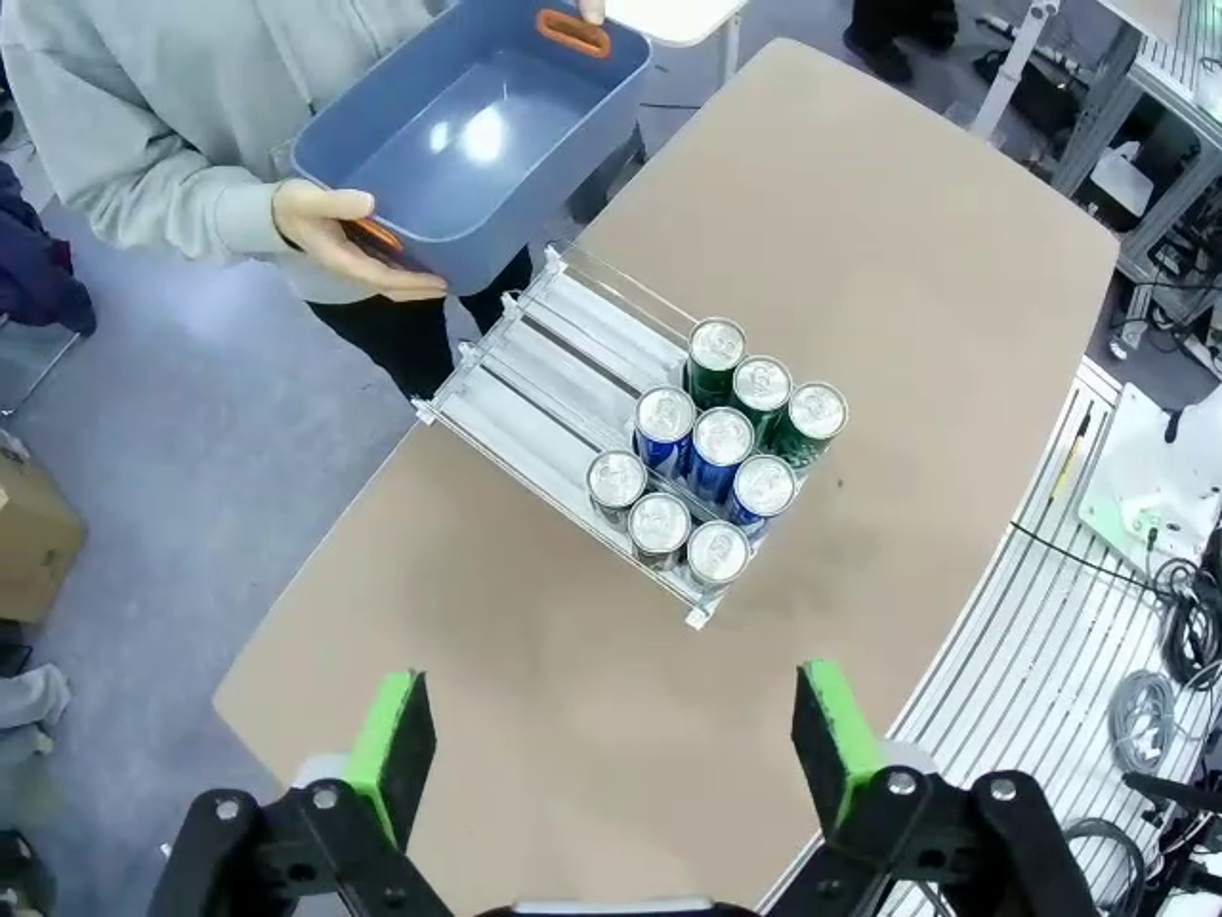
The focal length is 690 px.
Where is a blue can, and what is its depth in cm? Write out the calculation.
Position in the image: (663, 409)
Edge pixels: (635, 426), (691, 434)
Apparent size = √((691 - 635)² + (434 - 426)²) = 57 px
Physical size ≈ 4.8 cm
Distance = focal length × physical size / apparent size = 690 × 4.8 / 57 = 58.1 cm
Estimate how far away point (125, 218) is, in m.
0.484
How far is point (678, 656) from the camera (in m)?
0.654
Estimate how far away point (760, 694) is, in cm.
63.9
